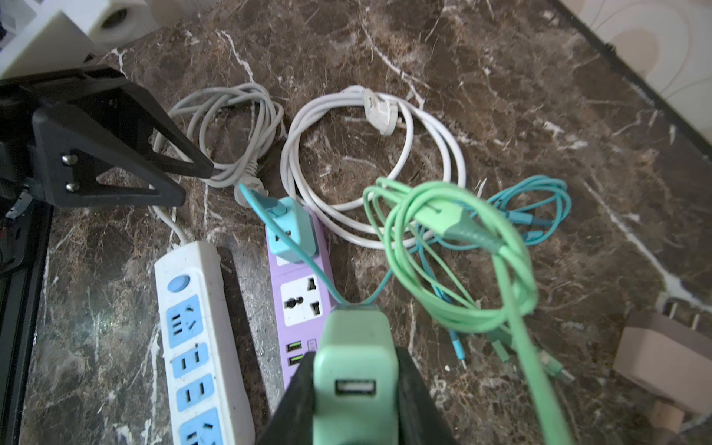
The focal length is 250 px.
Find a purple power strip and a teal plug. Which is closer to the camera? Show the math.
Purple power strip: at (287, 272), depth ≈ 22.3 cm
Teal plug: at (354, 360), depth ≈ 7.4 cm
Compare the depths: 7.4 < 22.3
Answer: teal plug
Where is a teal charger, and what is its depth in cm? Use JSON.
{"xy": [295, 221], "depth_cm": 18.7}
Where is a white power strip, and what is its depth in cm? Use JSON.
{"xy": [211, 414], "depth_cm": 19.7}
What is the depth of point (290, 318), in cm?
21.0
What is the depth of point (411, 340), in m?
0.217
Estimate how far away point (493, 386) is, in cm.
19.7
